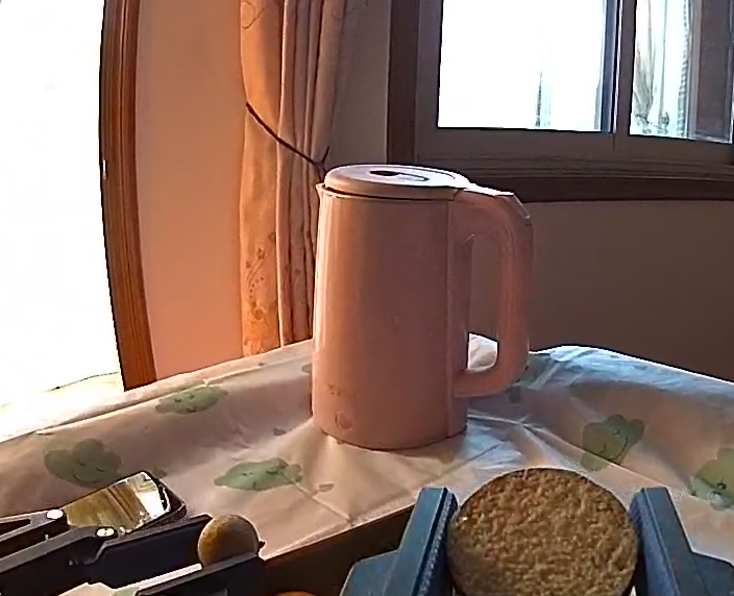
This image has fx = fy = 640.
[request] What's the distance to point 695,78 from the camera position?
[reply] Depth: 1575 mm.
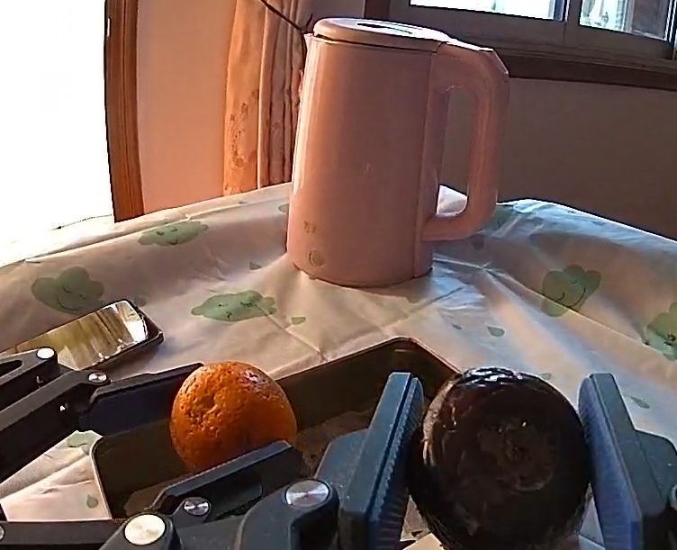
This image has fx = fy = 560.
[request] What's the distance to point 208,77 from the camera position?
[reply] Depth: 1039 mm.
